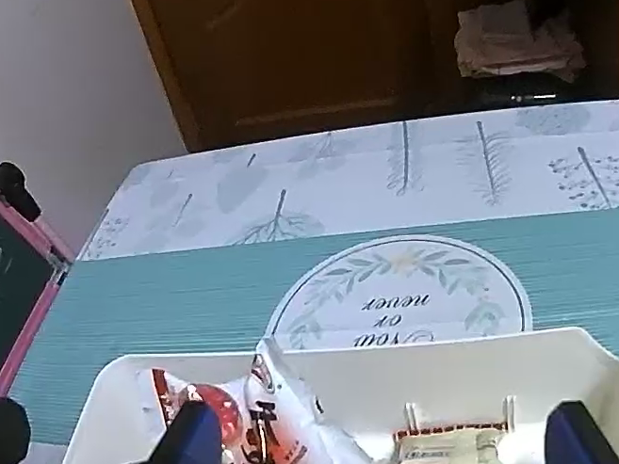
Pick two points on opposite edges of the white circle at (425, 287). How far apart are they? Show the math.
Physical size ≈ 19.1 cm
Edges: (282, 299), (518, 280)
Size in the image = sqrt((518 - 282)^2 + (299 - 280)^2) = 237 px
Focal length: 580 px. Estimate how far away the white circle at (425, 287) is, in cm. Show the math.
Depth = focal length * physical size / size in the image = 580 * 19.1 / 237 = 46.7 cm
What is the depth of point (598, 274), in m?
0.429
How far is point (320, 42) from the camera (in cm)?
160.3
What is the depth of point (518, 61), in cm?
118.5
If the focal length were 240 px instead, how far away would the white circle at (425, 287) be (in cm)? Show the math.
Depth = focal length * physical size / size in the image = 240 * 19.1 / 237 = 19.3 cm
